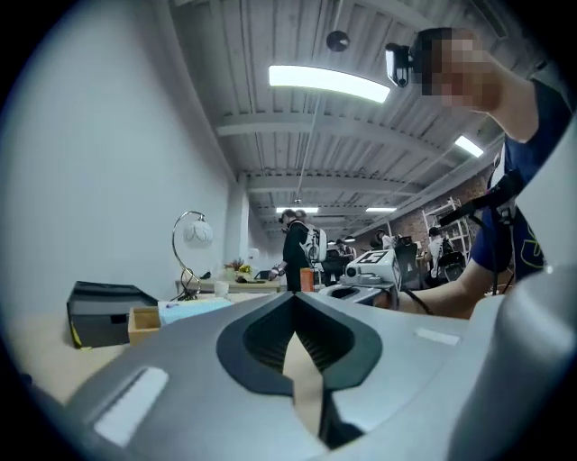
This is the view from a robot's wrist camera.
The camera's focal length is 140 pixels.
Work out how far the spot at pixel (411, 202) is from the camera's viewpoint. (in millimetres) About 3423 millimetres.
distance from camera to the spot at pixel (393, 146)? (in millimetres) 2024 millimetres or so.
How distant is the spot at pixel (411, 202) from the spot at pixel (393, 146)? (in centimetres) I get 243.2 centimetres.
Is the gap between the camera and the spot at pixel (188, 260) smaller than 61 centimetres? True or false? false
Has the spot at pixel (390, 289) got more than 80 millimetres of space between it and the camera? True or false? true
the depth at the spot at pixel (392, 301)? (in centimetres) Close to 15.6 centimetres.
